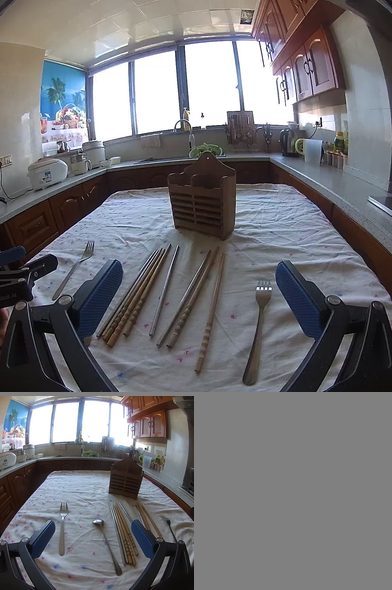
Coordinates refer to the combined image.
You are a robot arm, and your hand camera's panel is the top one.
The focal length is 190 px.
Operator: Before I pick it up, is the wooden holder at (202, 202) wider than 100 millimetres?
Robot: yes
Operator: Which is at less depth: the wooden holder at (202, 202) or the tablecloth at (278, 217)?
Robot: the wooden holder
